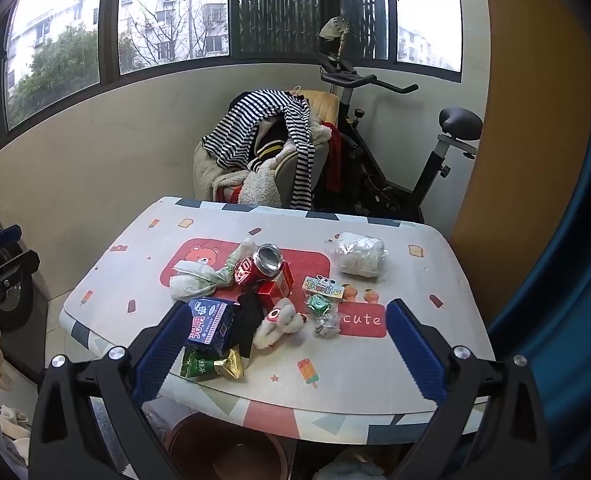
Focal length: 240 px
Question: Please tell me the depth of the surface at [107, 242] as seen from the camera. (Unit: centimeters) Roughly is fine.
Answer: About 109 centimeters

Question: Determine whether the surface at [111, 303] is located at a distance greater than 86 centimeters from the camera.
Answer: No

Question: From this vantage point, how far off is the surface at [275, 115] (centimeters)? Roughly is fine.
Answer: About 88 centimeters

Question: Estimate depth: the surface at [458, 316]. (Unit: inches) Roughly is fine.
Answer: About 16 inches

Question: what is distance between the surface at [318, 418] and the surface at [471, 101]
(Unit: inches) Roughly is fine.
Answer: About 52 inches

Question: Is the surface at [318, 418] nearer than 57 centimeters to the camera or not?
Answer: Yes

